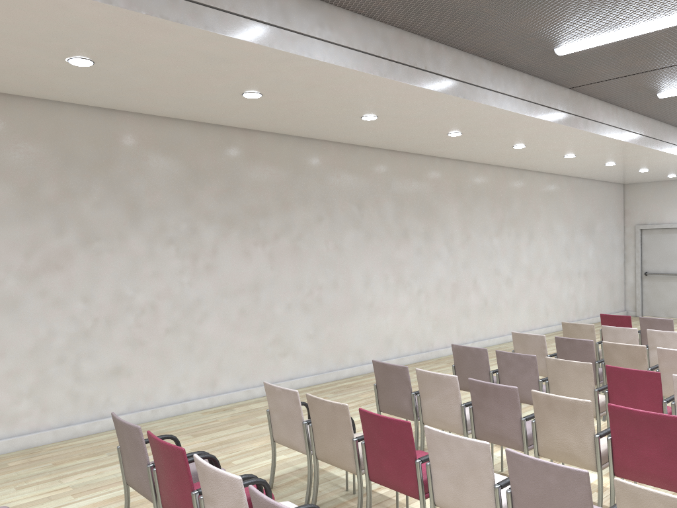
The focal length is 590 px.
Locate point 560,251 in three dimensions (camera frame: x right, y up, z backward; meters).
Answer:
(5.04, 0.06, -13.29)

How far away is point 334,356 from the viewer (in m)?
8.67

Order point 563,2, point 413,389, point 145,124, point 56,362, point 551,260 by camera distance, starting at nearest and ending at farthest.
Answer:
point 563,2, point 56,362, point 145,124, point 413,389, point 551,260

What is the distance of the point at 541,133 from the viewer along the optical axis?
824cm

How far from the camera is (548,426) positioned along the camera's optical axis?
4.25 m

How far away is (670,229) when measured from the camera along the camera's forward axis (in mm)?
14856

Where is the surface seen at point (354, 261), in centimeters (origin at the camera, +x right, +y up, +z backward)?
(24, -11, -893)

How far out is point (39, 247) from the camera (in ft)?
19.6

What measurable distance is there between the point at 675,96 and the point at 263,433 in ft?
23.7

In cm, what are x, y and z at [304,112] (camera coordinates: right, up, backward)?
(-39, 162, -669)

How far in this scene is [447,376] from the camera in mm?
4847

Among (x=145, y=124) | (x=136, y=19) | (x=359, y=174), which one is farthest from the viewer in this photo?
(x=359, y=174)

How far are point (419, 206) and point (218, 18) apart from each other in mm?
6240

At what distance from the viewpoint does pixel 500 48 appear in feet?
20.1

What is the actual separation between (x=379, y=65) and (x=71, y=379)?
176 inches

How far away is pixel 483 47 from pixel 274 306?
414cm

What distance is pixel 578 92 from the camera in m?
7.93

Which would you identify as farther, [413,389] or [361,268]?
[361,268]

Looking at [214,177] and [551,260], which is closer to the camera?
[214,177]

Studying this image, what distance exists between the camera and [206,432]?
6.27m

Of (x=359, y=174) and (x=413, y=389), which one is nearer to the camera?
(x=413, y=389)

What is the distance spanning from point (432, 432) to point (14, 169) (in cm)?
482

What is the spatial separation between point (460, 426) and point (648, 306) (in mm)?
12576
